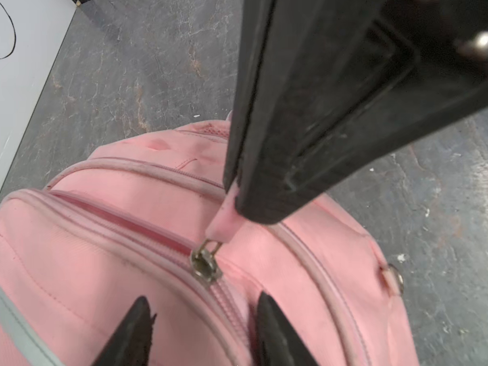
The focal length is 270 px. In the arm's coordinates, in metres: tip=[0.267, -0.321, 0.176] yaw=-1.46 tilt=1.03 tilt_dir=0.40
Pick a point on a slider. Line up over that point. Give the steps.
Slider: at (205, 269)
Going straight down, the gripper lands at: (202, 309)
Error right in the image ≈ 0.002 m
Error up in the image ≈ 0.012 m
Image right, in the arm's axes = (cos(yaw), sin(yaw)) = (cos(-1.46), sin(-1.46)) = (0.111, -0.994)
Image up, in the arm's axes = (-sin(yaw), cos(yaw)) = (0.994, 0.111)
Move = error right * image right + error up * image up = 0.002 * (0.111, -0.994) + 0.012 * (0.994, 0.111) = (0.012, -0.001) m
Goal = tip + move = (0.267, -0.321) + (0.012, -0.001) = (0.279, -0.322) m
Length of the move = sqrt(0.012^2 + (-0.001)^2) = 0.012 m
Lined up already (within 0.02 m)? 0.012 < 0.02, so yes
